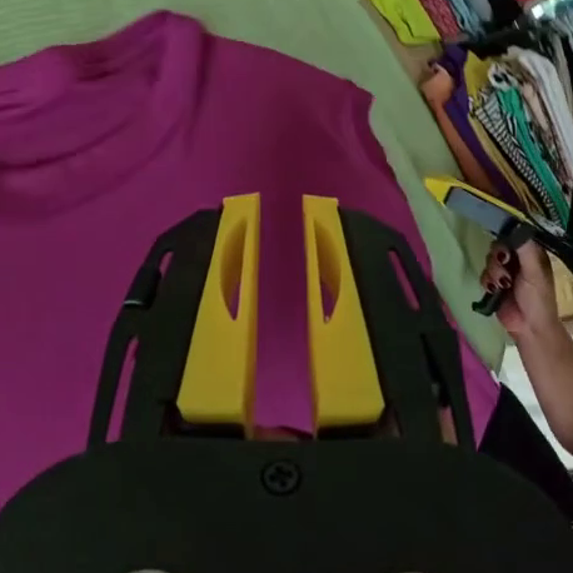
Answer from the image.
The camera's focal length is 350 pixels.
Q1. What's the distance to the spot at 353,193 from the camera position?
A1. 40.0 centimetres.

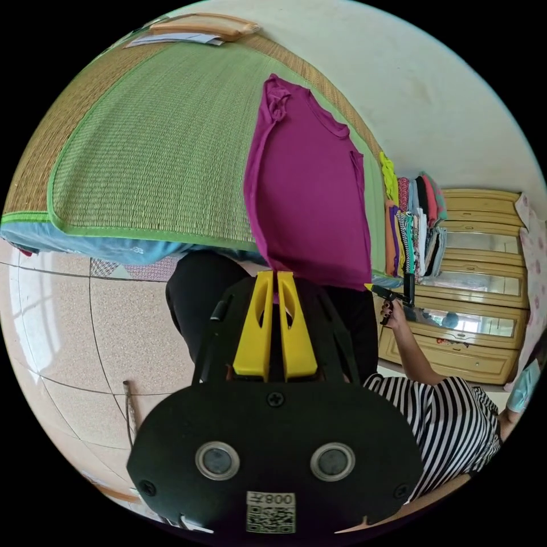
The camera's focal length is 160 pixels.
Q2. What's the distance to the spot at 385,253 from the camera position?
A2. 98.3 centimetres.

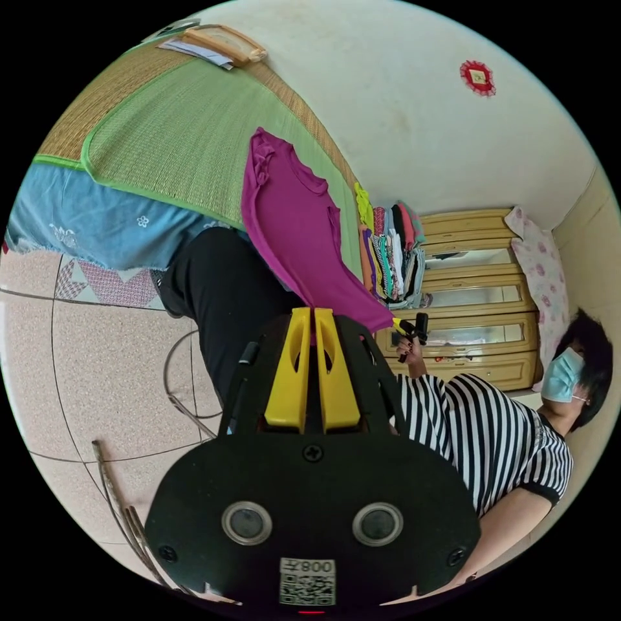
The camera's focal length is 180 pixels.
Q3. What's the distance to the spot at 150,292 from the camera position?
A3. 73.1 centimetres.

